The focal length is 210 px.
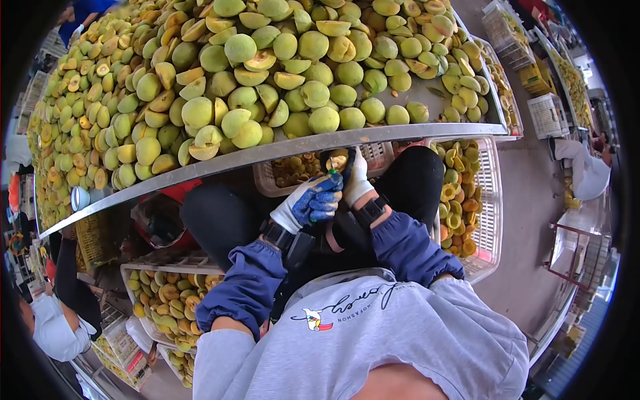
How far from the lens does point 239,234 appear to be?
1.201 feet

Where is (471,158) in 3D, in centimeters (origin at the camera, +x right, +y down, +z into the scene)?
(57.6, -15.8, 56.9)

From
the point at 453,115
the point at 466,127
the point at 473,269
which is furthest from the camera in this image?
the point at 473,269

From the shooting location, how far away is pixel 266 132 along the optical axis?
1.164 feet

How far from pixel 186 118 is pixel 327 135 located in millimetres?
242

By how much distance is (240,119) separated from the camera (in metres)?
0.29

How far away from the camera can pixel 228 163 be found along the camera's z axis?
32.1cm

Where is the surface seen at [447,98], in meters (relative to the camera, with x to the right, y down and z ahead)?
(0.345, -0.264, 0.394)

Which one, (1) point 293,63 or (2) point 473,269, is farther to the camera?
(2) point 473,269

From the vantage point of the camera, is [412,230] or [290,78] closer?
[290,78]

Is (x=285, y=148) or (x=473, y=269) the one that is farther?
(x=473, y=269)

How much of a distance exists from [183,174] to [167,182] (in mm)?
43

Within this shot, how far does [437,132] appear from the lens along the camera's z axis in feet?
1.11

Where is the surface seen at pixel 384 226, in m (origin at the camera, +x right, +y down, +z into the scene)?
(0.131, 0.045, 0.360)

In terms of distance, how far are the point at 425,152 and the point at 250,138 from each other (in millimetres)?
382

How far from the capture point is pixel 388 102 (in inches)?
14.78

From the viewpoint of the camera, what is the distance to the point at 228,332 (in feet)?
0.73

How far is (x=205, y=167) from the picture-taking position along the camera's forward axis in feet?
1.05

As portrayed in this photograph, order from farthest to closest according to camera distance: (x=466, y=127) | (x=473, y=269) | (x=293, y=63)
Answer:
(x=473, y=269), (x=466, y=127), (x=293, y=63)

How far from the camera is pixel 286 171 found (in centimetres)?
73.2

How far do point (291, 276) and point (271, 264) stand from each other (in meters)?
0.05

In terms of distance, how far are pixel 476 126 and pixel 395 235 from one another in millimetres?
335

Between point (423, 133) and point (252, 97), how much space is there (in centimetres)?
32.0
